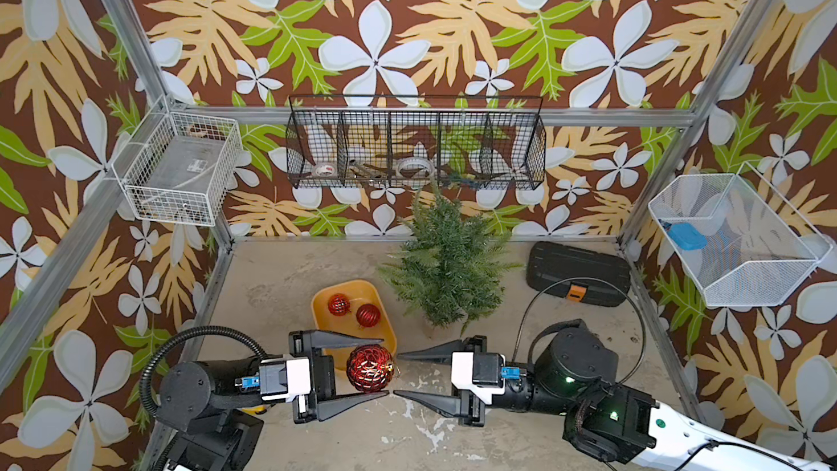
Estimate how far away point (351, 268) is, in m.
1.16
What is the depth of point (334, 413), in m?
0.45
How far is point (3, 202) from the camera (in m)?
0.56
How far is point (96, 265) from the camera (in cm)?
73.8
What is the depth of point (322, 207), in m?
1.18
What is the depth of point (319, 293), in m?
1.02
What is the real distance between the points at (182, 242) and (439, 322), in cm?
68.6
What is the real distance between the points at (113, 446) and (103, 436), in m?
0.04
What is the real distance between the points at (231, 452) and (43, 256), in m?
0.45
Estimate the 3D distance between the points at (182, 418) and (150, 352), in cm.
60.1
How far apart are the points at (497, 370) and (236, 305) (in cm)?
86.9
